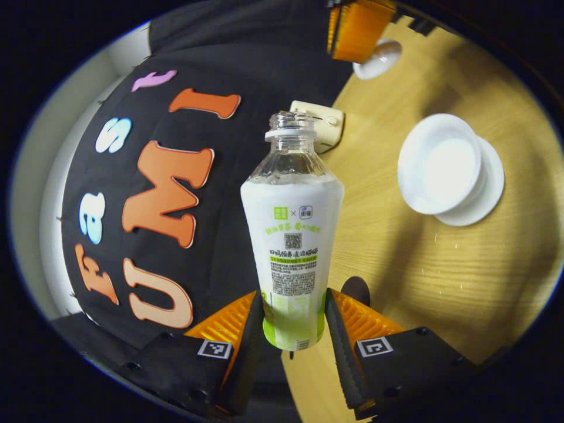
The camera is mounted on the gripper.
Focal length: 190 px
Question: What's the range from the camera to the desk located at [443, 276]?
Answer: 12.0cm

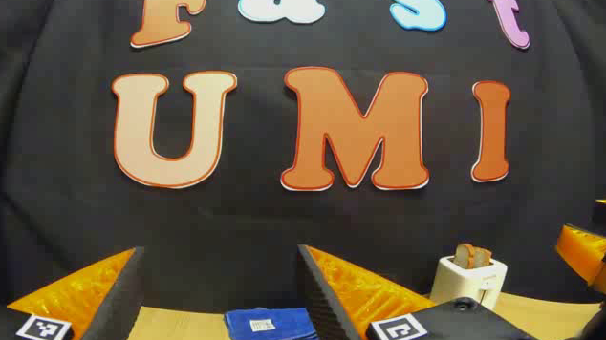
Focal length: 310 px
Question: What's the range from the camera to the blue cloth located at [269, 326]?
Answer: 61.7cm

